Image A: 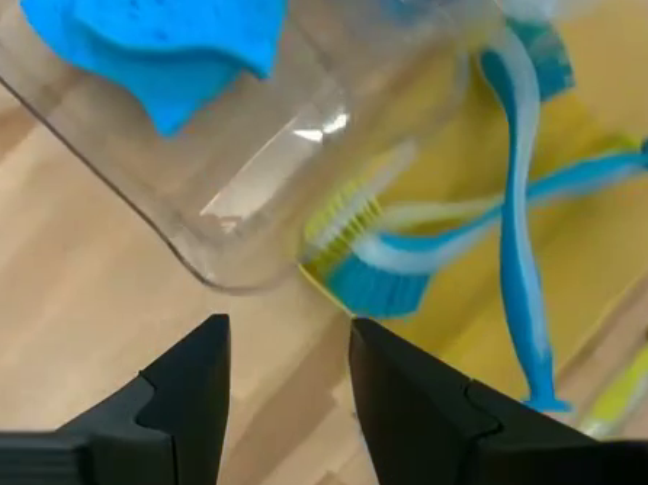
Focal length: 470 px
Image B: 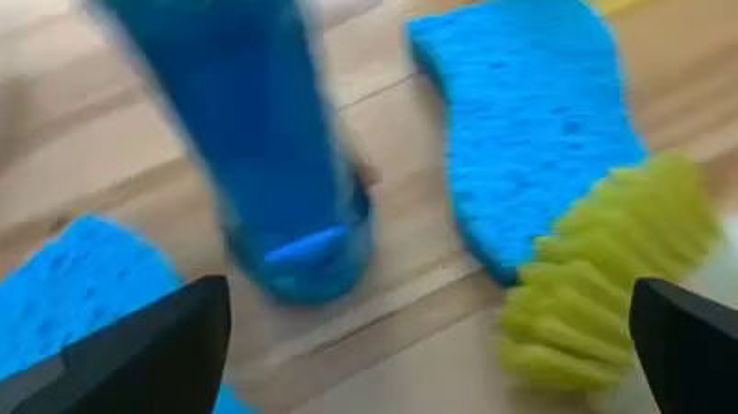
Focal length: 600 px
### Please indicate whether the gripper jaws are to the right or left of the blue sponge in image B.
left

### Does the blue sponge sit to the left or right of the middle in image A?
left

